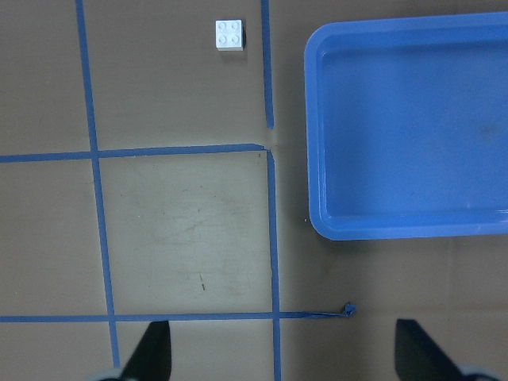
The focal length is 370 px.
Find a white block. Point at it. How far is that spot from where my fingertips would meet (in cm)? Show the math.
Where the fingertips would meet: pixel (284, 324), depth ~ 16.0 cm
White block: pixel (228, 31), depth ~ 46.4 cm
Forward = object depth - fingertip depth = 46.4 - 16.0 = 30.4 cm
Right of the fingertips ~ -4.8 cm
Down from the fingertips ~ -26.0 cm
Total distance = sqrt(forward**2 + right**2 + down**2) = sqrt(30.4**2 + (-4.8)**2 + (-26.0)**2) = 40.3 cm
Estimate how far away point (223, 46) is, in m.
0.47
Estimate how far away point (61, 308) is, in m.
0.54
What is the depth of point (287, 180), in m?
0.50
